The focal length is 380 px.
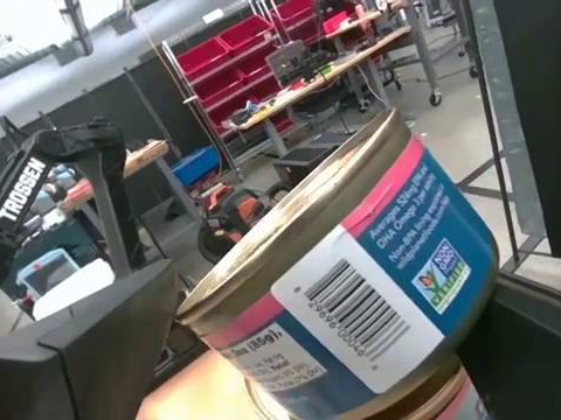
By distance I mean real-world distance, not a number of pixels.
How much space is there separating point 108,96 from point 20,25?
1.030m

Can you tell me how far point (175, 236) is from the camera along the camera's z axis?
320.6 centimetres

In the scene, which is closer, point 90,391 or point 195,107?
point 90,391

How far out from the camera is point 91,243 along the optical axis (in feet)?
8.133

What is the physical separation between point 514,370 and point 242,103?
425.2 centimetres

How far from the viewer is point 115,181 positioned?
58.1 cm

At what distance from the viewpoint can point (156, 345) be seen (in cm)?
9.1

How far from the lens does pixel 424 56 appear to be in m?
3.453

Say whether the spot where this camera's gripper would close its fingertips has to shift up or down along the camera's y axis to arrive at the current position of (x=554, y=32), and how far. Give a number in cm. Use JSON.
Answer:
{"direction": "up", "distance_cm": 50.3}

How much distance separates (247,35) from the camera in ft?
13.430

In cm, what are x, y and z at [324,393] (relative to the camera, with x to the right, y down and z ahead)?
(0.8, 3.5, 7.2)

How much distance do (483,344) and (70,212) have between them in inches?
107.75

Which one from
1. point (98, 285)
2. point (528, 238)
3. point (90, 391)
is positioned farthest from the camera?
point (98, 285)

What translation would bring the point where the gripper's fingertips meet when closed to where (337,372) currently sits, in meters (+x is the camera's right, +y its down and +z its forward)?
(0.001, 0.011, -0.040)

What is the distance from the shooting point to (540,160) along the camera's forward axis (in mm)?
1263

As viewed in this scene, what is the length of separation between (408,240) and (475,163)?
8.730 ft

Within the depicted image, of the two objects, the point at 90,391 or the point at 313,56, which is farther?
the point at 313,56

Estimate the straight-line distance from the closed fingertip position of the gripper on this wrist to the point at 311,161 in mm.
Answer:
2153

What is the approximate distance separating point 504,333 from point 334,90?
377.3cm

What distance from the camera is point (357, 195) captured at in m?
0.065

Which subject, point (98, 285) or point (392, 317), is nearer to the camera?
point (392, 317)

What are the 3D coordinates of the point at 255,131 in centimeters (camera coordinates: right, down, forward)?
(-28.4, -88.5, 425.5)

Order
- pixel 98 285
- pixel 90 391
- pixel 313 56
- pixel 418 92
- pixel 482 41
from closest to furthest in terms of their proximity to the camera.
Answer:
pixel 90 391 → pixel 482 41 → pixel 98 285 → pixel 313 56 → pixel 418 92

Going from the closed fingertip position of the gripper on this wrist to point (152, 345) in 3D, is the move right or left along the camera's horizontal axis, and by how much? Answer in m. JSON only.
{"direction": "left", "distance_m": 0.040}

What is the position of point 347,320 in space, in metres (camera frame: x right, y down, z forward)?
(0.012, 0.019, 0.066)

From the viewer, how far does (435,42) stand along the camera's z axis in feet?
13.412

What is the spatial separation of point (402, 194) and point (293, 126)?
365.9 cm
